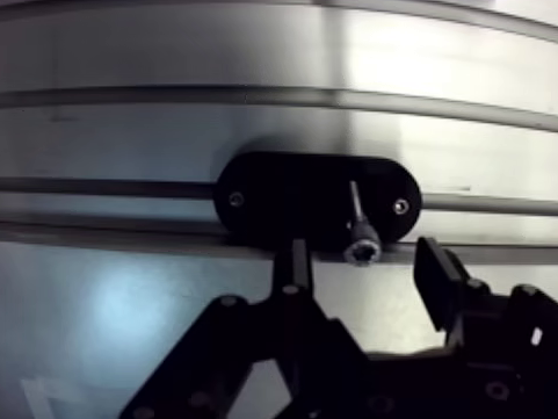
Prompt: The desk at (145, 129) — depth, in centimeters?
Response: ~21.8cm

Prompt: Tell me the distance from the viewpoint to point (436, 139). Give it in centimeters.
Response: ~21.6cm

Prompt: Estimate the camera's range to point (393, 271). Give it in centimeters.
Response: ~23.1cm

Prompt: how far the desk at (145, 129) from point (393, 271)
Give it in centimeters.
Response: ~14.9cm

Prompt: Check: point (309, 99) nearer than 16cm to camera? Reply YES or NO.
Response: NO

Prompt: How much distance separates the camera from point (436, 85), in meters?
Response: ~0.207m

